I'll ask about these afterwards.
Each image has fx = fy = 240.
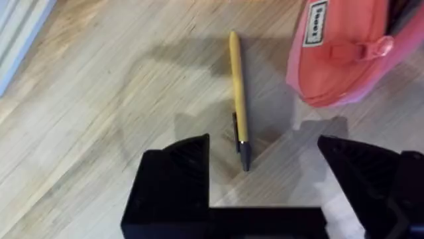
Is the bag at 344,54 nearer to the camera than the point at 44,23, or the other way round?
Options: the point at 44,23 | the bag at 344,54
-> the bag at 344,54
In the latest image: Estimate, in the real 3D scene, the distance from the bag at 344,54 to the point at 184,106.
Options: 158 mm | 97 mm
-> 158 mm
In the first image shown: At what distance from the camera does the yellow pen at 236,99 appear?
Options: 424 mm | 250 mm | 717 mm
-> 250 mm
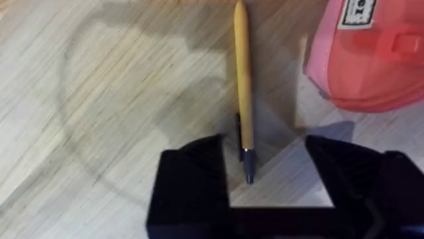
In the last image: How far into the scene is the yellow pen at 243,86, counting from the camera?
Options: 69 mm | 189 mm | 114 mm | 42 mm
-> 189 mm
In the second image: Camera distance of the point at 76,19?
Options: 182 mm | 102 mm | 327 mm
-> 182 mm
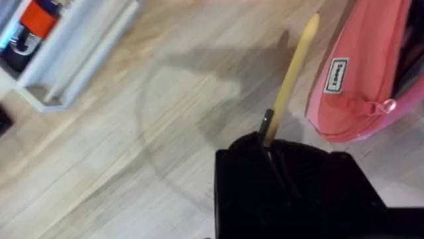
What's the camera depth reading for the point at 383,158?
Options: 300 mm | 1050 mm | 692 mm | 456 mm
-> 300 mm
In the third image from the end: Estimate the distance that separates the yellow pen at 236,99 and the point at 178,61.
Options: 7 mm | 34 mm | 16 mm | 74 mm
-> 74 mm
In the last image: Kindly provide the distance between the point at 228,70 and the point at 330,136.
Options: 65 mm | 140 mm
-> 140 mm
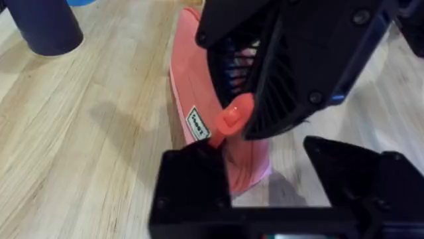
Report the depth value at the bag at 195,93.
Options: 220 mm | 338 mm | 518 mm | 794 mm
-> 220 mm
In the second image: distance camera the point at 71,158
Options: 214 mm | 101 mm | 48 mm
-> 214 mm
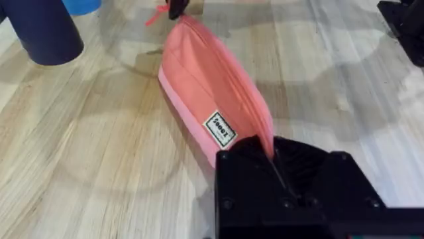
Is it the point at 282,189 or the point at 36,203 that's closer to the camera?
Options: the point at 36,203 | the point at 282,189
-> the point at 282,189
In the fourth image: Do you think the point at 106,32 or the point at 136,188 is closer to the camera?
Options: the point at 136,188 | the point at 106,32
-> the point at 136,188
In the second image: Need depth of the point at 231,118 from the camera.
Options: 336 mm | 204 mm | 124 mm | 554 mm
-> 204 mm
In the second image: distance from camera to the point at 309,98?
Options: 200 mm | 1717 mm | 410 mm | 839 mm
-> 200 mm
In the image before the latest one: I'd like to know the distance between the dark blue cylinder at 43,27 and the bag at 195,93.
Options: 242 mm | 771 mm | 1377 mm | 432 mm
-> 242 mm
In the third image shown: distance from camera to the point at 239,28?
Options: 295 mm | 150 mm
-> 295 mm
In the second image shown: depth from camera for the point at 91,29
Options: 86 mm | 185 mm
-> 185 mm
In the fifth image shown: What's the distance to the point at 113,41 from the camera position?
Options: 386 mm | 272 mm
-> 386 mm
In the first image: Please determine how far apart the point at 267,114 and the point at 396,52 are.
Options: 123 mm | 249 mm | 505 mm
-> 123 mm
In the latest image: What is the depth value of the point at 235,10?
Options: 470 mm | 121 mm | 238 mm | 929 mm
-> 470 mm
